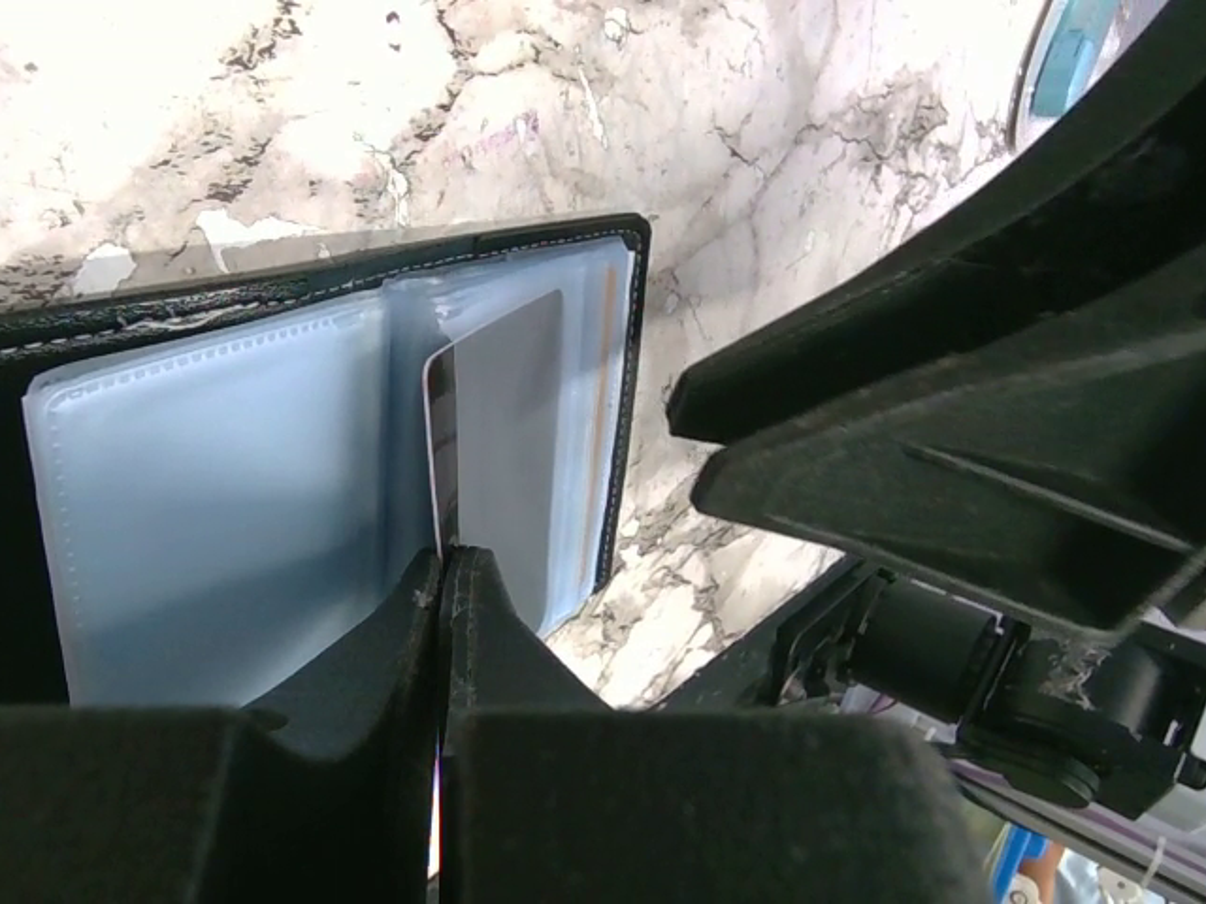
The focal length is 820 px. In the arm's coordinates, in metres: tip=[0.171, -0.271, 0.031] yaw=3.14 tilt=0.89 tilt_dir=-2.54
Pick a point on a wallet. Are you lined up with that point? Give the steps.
Wallet: at (178, 460)
Where the gripper would land if lowered vertically: (365, 520)
Offset right in the image ≈ -0.044 m
Offset up in the image ≈ 0.033 m
Image right, in the arm's axes = (cos(yaw), sin(yaw)) = (cos(3.14), sin(3.14)) = (-1.000, 0.002)
Image up, in the arm's axes = (-sin(yaw), cos(yaw)) = (-0.002, -1.000)
Move = offset right * image right + offset up * image up = -0.044 * (-1.000, 0.002) + 0.033 * (-0.002, -1.000) = (0.044, -0.033) m
Goal = tip + move = (0.171, -0.271) + (0.044, -0.033) = (0.215, -0.304) m
Distance to move = sqrt(0.044^2 + (-0.033)^2) = 0.055 m
Lined up (within 0.02 m)? 0.055 >= 0.02, so no
